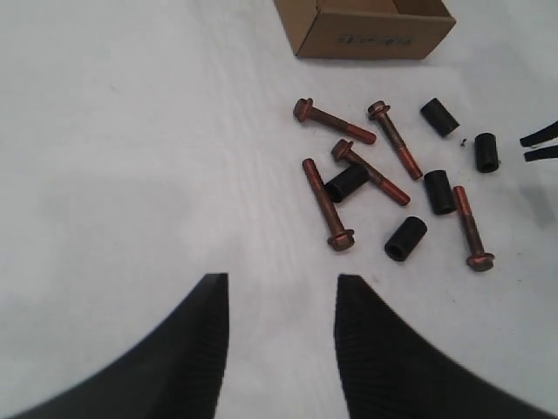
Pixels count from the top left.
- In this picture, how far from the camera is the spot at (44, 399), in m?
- 0.220 m
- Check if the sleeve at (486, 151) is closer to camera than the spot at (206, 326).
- nope
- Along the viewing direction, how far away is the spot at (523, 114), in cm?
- 49.2 cm
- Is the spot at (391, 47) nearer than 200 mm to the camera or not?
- nope
